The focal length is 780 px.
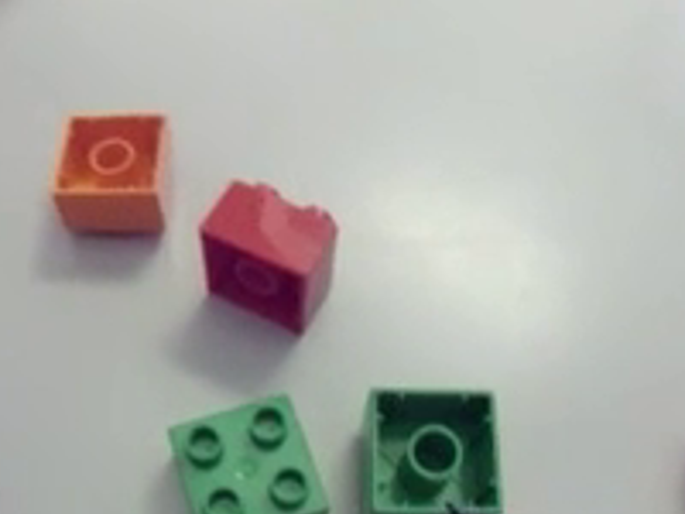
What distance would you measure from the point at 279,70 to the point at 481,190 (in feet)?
0.279

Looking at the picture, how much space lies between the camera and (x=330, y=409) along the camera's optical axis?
8.16 inches

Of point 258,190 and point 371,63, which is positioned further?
point 371,63

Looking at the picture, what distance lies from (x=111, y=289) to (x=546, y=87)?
0.175m

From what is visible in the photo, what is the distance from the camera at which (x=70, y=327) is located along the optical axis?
0.214 metres

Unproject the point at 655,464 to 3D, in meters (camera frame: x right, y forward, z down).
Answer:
(0.092, 0.206, 0.057)

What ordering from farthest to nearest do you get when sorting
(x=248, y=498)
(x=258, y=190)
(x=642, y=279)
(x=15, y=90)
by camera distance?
(x=15, y=90), (x=642, y=279), (x=258, y=190), (x=248, y=498)

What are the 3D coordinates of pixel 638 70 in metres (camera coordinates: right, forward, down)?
(0.122, 0.296, -0.077)

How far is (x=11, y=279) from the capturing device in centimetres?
22.1

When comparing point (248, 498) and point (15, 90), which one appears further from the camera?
point (15, 90)

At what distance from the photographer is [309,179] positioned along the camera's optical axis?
25.0 centimetres

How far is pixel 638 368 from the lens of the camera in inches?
8.75

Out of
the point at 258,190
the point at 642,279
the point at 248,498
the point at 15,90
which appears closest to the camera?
the point at 248,498

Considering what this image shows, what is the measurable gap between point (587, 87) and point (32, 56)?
0.699 ft

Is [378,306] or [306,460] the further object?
[378,306]

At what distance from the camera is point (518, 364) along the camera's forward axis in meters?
0.219

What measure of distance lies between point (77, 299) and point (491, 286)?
0.124m

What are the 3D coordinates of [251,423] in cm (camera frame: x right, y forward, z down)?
(-2.1, 18.0, 3.9)

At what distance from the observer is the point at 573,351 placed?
22.3 cm

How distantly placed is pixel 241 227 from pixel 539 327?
3.69 inches

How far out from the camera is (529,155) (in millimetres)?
264

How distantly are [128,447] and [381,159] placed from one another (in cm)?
12.4

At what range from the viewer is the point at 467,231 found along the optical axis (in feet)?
0.799
